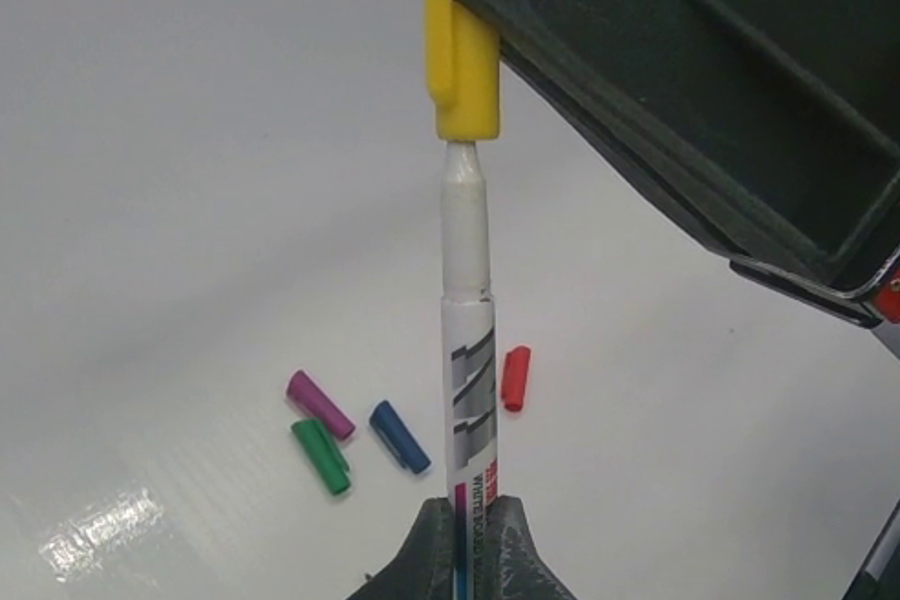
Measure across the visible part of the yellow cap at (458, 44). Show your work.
Physical size ~ 1.1 cm
Endpoints: (427, 45), (498, 43)
Size in the image = sqrt((498 - 427)**2 + (45 - 43)**2) = 71 px
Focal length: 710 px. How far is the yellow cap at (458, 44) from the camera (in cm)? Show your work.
Distance = focal length * physical size / size in the image = 710 * 1.1 / 71 = 11.0 cm
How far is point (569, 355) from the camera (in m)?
0.45
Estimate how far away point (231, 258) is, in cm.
39.2
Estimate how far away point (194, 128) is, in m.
0.43
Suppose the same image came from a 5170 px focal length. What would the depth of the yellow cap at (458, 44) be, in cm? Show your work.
Distance = focal length * physical size / size in the image = 5170 * 1.1 / 71 = 80.1 cm
